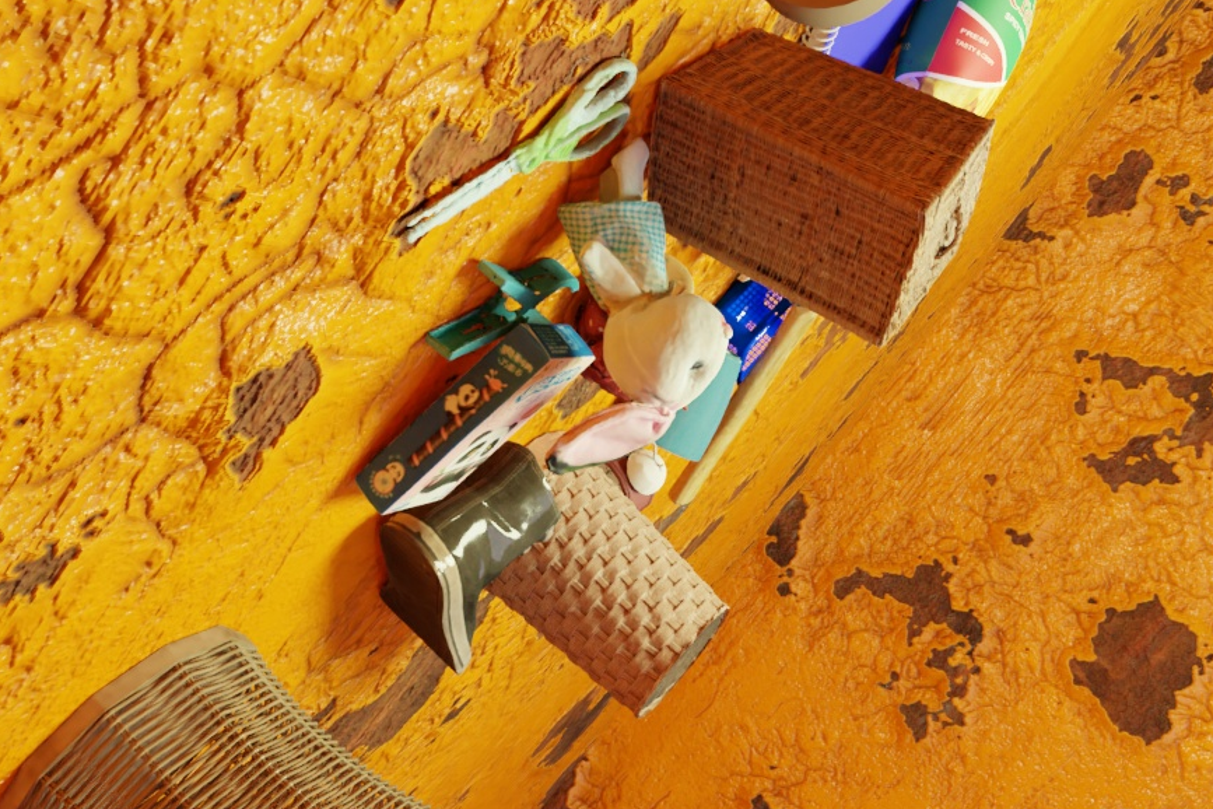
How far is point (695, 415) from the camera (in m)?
1.169
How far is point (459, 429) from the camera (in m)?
0.815
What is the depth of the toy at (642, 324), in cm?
79.2
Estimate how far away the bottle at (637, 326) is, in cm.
93.2
